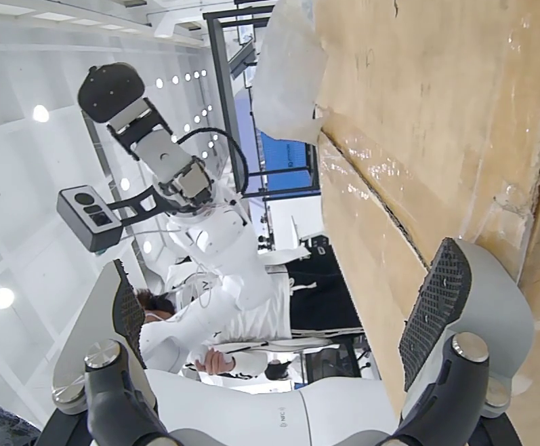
Question: What's the range from the camera to the spot at (356, 419)? A rough figure will do.
Answer: Approx. 19 inches

Question: How far off is the spot at (513, 328) from whoever took this picture? A rough figure will do.
Answer: Approx. 3 inches

Question: Kindly provide the distance between the spot at (180, 334) and the spot at (513, 328). A rough figure will do.
Answer: Approx. 29 inches

Question: Of the spot at (215, 19) and the spot at (66, 203), which has the smaller depth?
Answer: The spot at (66, 203)

Question: Give me the range from the camera to the spot at (253, 403). A rough figure will do.
Answer: Approx. 22 inches

Question: the depth at the spot at (343, 418)? A rough figure will do.
Answer: Approx. 19 inches

Question: Please estimate how far the spot at (253, 403) lies from the spot at (66, 203). A rough figure will do.
Answer: Approx. 17 inches

Question: What's the range from the camera to the spot at (180, 334)? A rough figure will do.
Answer: Approx. 29 inches

